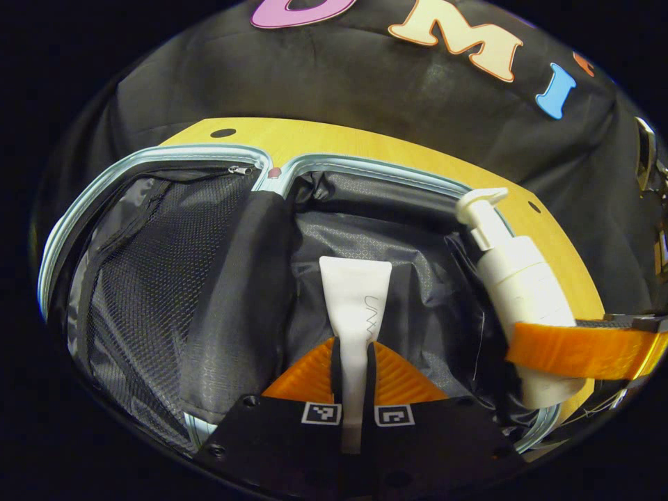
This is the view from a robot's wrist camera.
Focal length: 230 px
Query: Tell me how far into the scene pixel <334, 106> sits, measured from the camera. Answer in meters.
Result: 0.440 m.
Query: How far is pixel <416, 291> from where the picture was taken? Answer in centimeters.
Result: 18.6 cm, roughly.
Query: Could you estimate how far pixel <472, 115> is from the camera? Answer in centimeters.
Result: The camera is 39.8 cm from pixel <472, 115>.
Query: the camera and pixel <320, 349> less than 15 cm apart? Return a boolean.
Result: true
